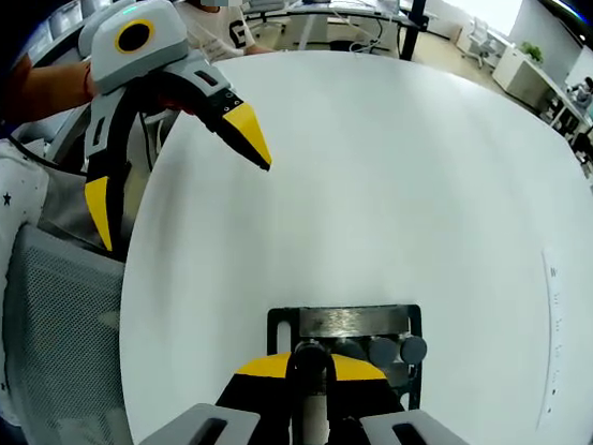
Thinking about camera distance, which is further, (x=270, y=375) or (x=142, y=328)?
(x=142, y=328)

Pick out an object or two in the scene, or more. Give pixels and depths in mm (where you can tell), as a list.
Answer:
- dark rubber stopper (308, 357)
- vise (344, 319): 143 mm

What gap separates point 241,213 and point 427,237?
19.6cm

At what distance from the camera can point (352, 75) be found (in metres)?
0.344

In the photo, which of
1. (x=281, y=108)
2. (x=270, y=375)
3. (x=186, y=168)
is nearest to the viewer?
(x=270, y=375)

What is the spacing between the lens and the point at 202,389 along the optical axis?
15.9 centimetres

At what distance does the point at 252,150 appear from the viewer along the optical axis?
0.472 ft

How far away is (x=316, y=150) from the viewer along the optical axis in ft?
0.865

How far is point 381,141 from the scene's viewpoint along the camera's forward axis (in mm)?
268

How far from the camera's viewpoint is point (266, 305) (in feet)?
0.633

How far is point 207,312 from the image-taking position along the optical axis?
0.192m

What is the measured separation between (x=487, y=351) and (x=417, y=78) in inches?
18.88

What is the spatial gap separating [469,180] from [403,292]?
18.9 centimetres

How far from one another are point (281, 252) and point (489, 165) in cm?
33.8

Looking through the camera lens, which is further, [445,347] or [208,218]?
[208,218]

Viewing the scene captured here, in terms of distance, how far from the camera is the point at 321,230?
0.220 m

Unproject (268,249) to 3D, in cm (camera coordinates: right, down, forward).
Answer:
(-2.7, 2.5, 21.5)

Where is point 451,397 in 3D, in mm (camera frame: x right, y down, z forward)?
(157, 171, 136)
